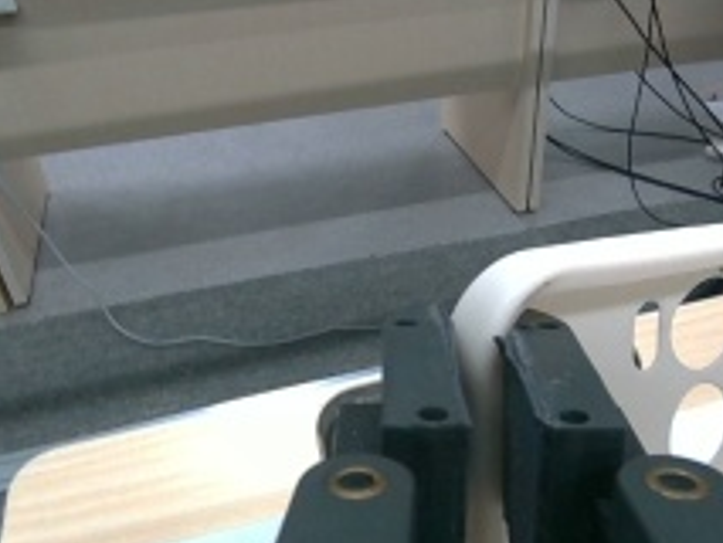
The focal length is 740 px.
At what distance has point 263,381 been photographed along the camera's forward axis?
140.3cm

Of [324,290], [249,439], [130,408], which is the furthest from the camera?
[324,290]

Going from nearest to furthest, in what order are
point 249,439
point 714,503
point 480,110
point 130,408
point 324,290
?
point 714,503 → point 249,439 → point 130,408 → point 324,290 → point 480,110

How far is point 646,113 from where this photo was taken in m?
2.168

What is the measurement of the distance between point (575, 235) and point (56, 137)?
114.7cm

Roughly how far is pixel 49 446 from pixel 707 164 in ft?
5.682

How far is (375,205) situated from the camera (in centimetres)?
193.3

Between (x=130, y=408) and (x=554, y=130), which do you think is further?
(x=554, y=130)

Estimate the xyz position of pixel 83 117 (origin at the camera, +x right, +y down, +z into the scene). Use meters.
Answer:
(-0.540, -0.299, 1.494)

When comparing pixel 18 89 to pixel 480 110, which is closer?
pixel 18 89

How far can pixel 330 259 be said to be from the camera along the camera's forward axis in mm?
1736

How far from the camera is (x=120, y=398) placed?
139.8cm

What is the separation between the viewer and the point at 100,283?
1.720m

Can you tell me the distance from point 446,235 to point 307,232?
34.3 centimetres

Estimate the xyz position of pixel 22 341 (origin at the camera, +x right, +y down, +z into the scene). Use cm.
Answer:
(-69.9, 14.6, 156.3)

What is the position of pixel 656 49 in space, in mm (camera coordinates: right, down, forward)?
(656, -492, 1620)

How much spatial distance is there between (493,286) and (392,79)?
1533mm

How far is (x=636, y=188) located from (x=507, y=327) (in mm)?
1934

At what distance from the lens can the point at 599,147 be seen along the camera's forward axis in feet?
6.849

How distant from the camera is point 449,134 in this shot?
2.207 m

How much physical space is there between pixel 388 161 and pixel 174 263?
2.294ft

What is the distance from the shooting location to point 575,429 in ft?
0.243

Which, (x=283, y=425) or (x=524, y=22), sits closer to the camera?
(x=283, y=425)
